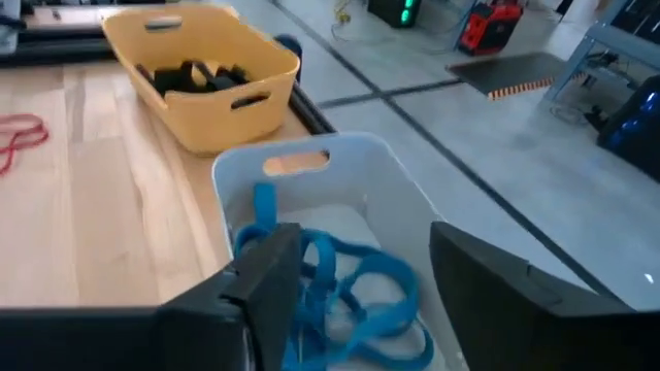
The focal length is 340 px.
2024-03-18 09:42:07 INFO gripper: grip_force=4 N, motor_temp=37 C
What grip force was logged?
4 N
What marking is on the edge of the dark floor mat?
The mat's edge has a striped marking in orange and black.
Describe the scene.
A gripper with two dark fingers is positioned over a pale bin on a wooden tabletop, with a second bin and a red cord nearby. Beyond the table is a workshop-like room with a light floor crossed by dark lines. Some equipment stands in the background.
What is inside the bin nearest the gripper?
A tangled blue strap is inside the bin nearest the gripper.
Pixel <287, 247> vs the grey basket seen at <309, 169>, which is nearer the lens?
Pixel <287, 247>.
